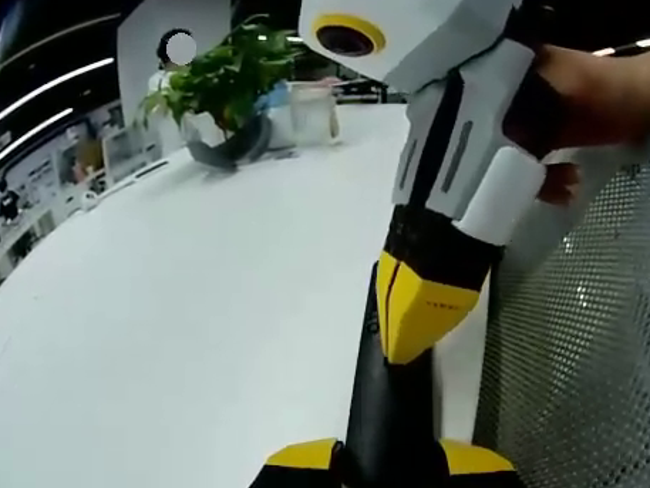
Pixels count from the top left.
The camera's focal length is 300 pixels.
- For this photo, is the surface at <233, 387> or the surface at <480, 138> closer to the camera?
1. the surface at <480, 138> 2. the surface at <233, 387>
- 1.
- From where this photo was taken, how far away is the surface at <349, 447>?
1. 0.432 meters 2. 0.216 meters 3. 0.108 meters
- 3.
- depth of the surface at <185, 216>
1. 0.252 meters 2. 0.399 meters
- 2.
- The surface at <522, 142> vs the surface at <206, 224>: is the first one nearer the camera?
1. No 2. Yes
- 2.
- Where along the depth axis is the surface at <498, 205>, counting from the camera?
1. 0.207 meters 2. 0.076 meters 3. 0.046 meters 4. 0.126 meters
- 2.
- Estimate the real-world distance between the surface at <233, 387> and the surface at <206, 224>.
1. 0.137 meters 2. 0.248 meters 3. 0.449 meters
- 2.
- What's the distance between the surface at <480, 138> and the surface at <349, 447>?
1. 0.040 meters 2. 0.022 meters 3. 0.071 meters 4. 0.128 meters
- 4.
